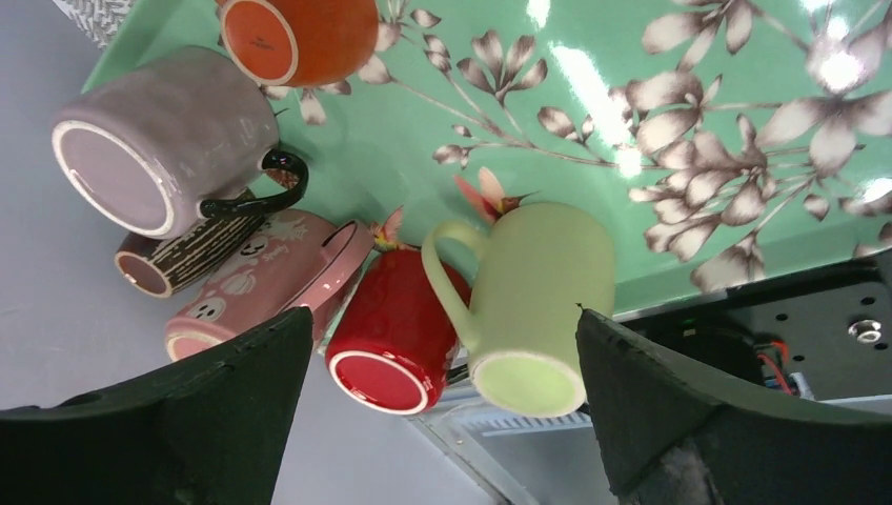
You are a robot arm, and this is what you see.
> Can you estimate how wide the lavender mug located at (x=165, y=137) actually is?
116 millimeters
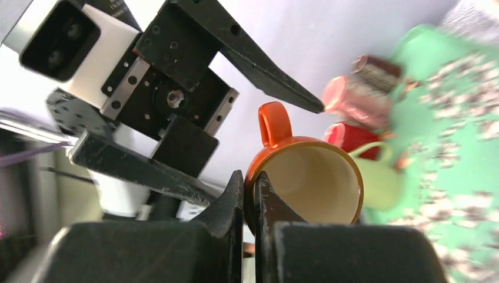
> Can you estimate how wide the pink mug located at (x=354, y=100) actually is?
77 millimeters
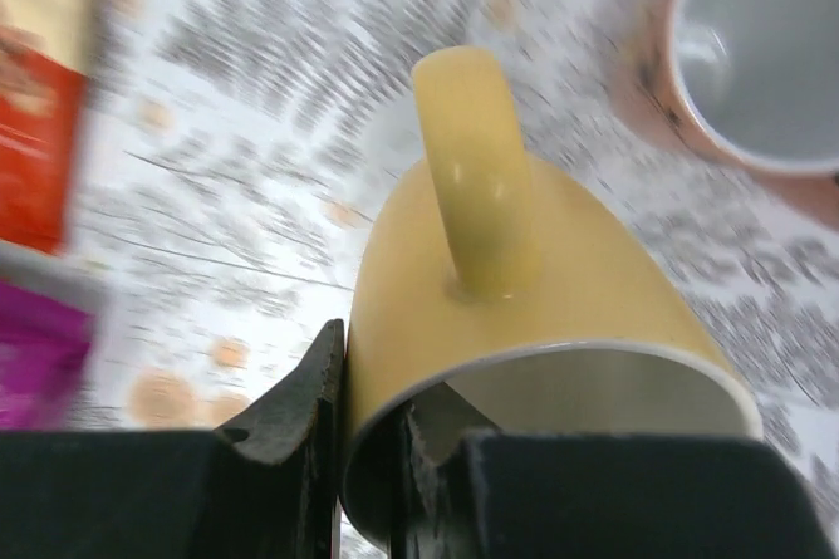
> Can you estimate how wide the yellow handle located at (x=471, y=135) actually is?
15 millimeters
